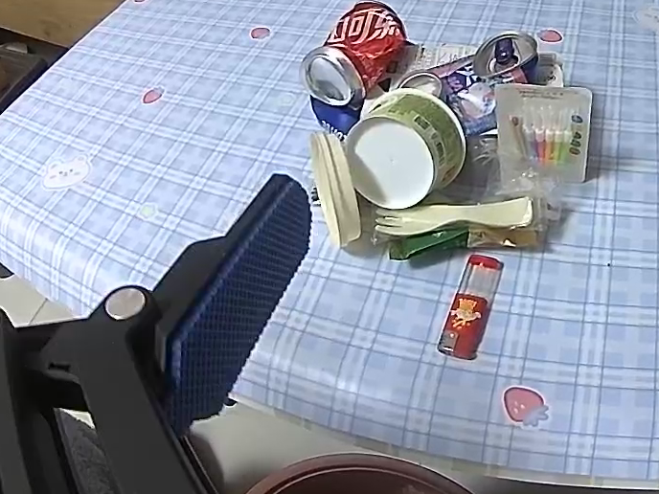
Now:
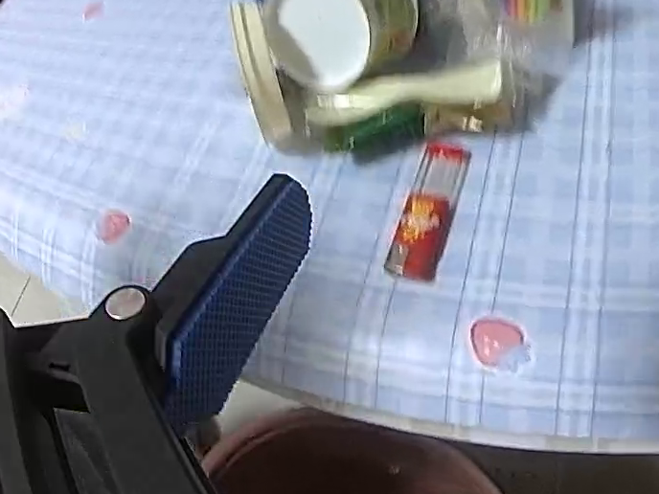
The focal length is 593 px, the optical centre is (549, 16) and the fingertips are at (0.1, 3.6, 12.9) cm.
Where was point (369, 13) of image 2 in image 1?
[432, 154]
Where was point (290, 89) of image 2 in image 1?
[363, 207]
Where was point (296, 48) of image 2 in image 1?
[369, 176]
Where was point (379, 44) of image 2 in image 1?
[438, 178]
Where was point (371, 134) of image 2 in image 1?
[426, 246]
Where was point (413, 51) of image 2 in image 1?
[458, 179]
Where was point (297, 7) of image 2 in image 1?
[370, 142]
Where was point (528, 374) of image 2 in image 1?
[545, 428]
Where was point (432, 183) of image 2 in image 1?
[474, 285]
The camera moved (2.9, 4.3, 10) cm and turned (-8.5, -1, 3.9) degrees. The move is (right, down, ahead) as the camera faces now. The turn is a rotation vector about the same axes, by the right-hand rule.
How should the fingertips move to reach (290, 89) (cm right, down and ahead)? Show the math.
Match in image 1: (363, 207)
Lens distortion: large, but it mostly cancels out here
Without the rotation = (363, 207) rotated by (8.5, 1, -3.9) degrees = (391, 124)
Disparity in x = 391 - 290 = 101 px
Pixels from centre = 391 - 549 = -158 px
Depth = (focal length * move right - pixels from centre * move ahead) / disparity = (593 * 2.9 - (-158) * 10) / 101 = (1719.7 - (-1580)) / 101 = 3299.7 / 101 = 32.7 cm
Right of the camera ~ -15.4 cm
Down from the camera ~ 4.4 cm
From the fingertips = (right, down, depth) - fingertips = (-15.4, 4.4, 32.7) - (0.1, 3.6, 12.9) = (-15.5, 0.8, 19.8) cm
Is that point where the fingertips would close? no
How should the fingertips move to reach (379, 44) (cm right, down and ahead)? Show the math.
Match in image 1: (438, 178)
Lens distortion: small
Without the rotation = (438, 178) rotated by (8.5, 1, -3.9) degrees = (460, 93)
Disparity in x = 460 - 379 = 81 px
Pixels from centre = 460 - 549 = -89 px
Depth = (focal length * move right - pixels from centre * move ahead) / disparity = (593 * 2.9 - (-89) * 10) / 81 = (1719.7 - (-890)) / 81 = 2609.7 / 81 = 32.2 cm
Right of the camera ~ -9.5 cm
Down from the camera ~ 1.6 cm
From the fingertips = (right, down, depth) - fingertips = (-9.5, 1.6, 32.2) - (0.1, 3.6, 12.9) = (-9.6, -2.0, 19.3) cm
Is that point where the fingertips would close? no
